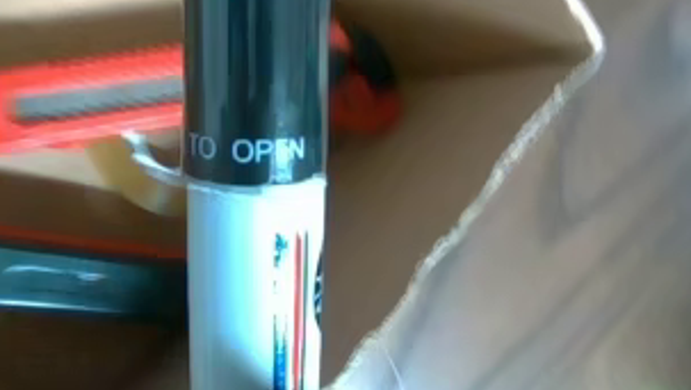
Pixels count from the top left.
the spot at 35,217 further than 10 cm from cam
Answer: Yes
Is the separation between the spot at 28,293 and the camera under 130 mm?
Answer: No
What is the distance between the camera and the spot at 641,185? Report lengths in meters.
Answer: Close to 0.368 m.
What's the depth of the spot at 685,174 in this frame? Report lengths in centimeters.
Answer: 38.2 cm, roughly.
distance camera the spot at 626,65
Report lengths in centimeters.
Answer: 35.8 cm from the camera.
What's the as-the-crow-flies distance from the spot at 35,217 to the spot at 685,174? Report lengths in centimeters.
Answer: About 30.2 cm, straight-line.
